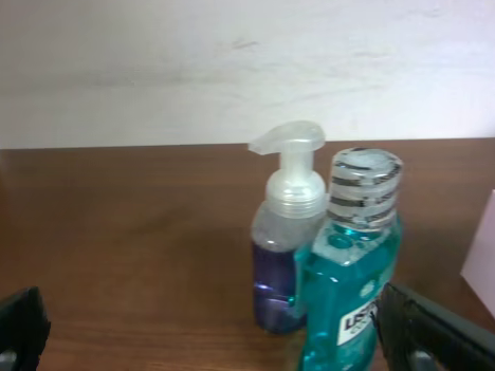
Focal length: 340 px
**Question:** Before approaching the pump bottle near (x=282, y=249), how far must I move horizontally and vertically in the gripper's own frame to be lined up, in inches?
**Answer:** Move 1.9 in to the right and 2.9 in down.

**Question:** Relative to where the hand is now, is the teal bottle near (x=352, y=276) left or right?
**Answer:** Confirmed: right.

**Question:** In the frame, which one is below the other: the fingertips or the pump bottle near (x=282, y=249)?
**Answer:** The fingertips appear below the pump bottle near (x=282, y=249) in the frame.

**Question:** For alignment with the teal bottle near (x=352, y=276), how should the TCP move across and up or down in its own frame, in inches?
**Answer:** The alignment correction needed for the teal bottle near (x=352, y=276) in the end effector's frame is 2.6 in to the right and 1.6 in down.

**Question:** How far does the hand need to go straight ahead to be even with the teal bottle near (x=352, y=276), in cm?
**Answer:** 5.7 cm along the approach axis.

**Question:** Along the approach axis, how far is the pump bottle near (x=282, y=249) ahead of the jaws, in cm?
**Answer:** 12.1 cm or so.

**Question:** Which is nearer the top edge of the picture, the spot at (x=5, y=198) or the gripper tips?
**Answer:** The spot at (x=5, y=198) is closer to the top edge than the gripper tips.

